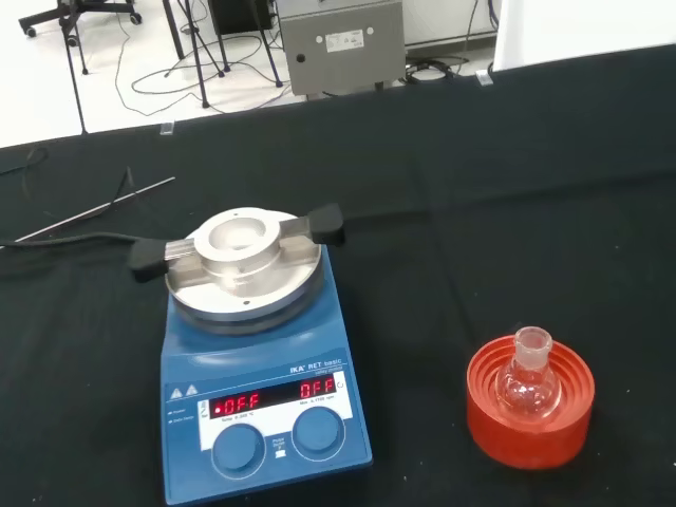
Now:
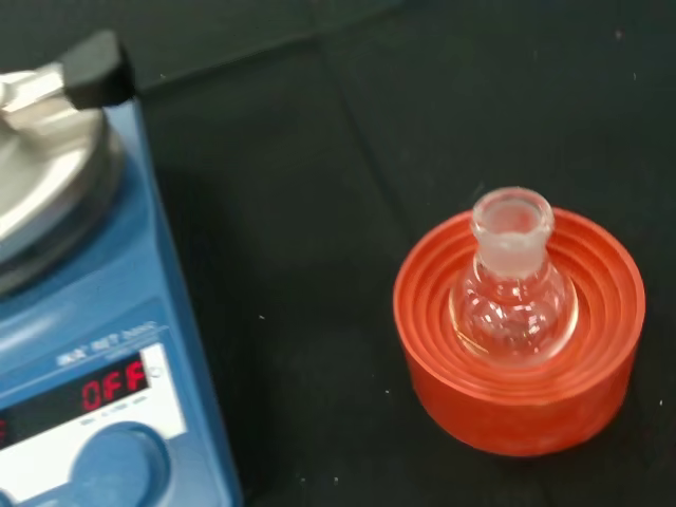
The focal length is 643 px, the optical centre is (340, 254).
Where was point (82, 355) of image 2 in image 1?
[302, 369]
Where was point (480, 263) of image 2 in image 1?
[515, 360]
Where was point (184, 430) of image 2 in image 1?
[351, 416]
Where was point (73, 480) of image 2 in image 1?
[294, 430]
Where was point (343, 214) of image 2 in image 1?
[437, 323]
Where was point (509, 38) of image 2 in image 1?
[550, 237]
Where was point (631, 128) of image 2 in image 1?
[612, 307]
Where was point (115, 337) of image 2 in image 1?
[320, 363]
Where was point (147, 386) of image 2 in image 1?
[335, 391]
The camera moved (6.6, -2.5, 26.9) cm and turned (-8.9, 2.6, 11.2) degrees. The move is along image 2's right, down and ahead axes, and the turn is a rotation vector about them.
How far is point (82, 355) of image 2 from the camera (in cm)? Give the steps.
In image 1: (302, 369)
Lens distortion: small
Without the rotation = (302, 369) rotated by (8.9, -2.6, -11.2) degrees = (287, 277)
Disparity in x = 287 - 82 = 205 px
Pixels from centre = 287 - 340 = -53 px
Depth = (focal length * move right - pixels from centre * move ahead) / disparity = (643 * 6.6 - (-53) * 26.9) / 205 = (4243.8 - (-1425.7)) / 205 = 5669.5 / 205 = 27.7 cm
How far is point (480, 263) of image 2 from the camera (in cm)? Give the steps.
In image 1: (515, 360)
Lens distortion: small
Without the rotation = (515, 360) rotated by (8.9, -2.6, -11.2) degrees = (490, 227)
Disparity in y = 227 - 263 = -36 px
Pixels from centre = 227 - 254 = -27 px
Depth = (focal length * move down - pixels from centre * move ahead) / disparity = (643 * (-2.5) - (-27) * 26.9) / (-36) = (-1607.5 - (-726.3)) / (-36) = -881.2 / (-36) = 24.5 cm
